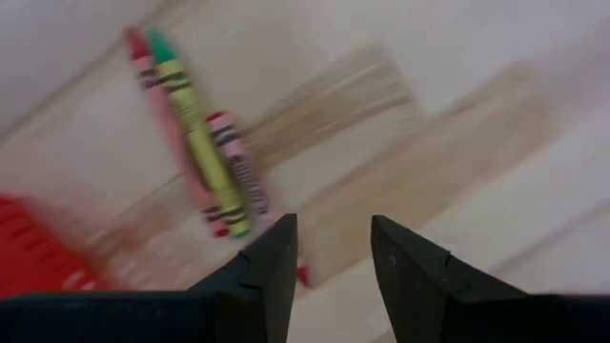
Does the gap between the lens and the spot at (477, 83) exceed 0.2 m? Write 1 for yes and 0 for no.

0

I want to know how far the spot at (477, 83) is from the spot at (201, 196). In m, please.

around 0.130 m

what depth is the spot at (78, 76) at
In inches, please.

around 4.9 in

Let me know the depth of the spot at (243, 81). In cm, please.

around 12.8 cm

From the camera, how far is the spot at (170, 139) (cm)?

around 12.8 cm

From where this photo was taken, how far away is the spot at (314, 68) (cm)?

around 12.8 cm

